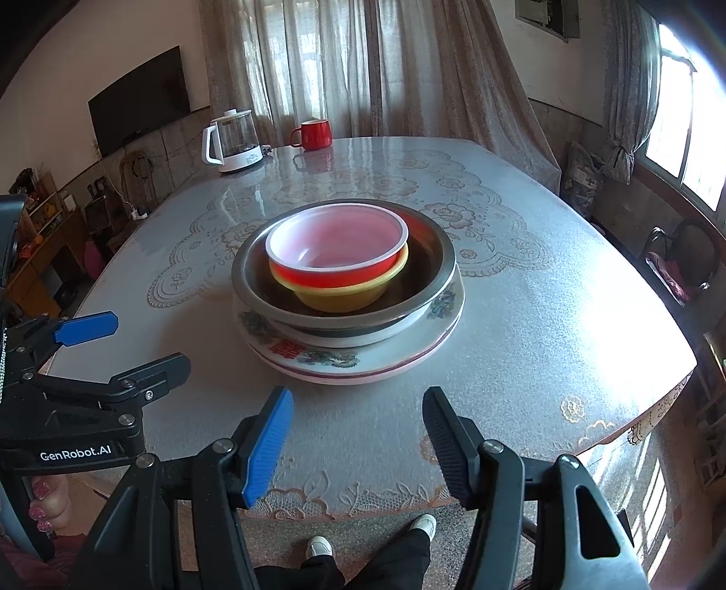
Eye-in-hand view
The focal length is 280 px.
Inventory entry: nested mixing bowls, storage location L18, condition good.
**Question:** Which is closer to where the photo was taken from, pixel column 585, row 287 or pixel column 383, row 159?
**Answer:** pixel column 585, row 287

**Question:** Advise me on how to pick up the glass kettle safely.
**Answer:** Grip it by its white handle and keep it upright, avoiding the glass body in case it is hot.

**Question:** pixel column 508, row 299 or pixel column 513, row 343 nearer to camera
**Answer:** pixel column 513, row 343

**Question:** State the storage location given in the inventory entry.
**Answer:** L18

**Question:** Say the depth of the kettle at column 233, row 142. Give it in centimeters.
**Answer:** 58.7

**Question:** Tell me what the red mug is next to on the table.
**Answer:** The red mug is next to a glass kettle with a white handle and base.

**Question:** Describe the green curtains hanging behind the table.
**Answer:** The curtains behind the table are not green; they are a greyish beige.

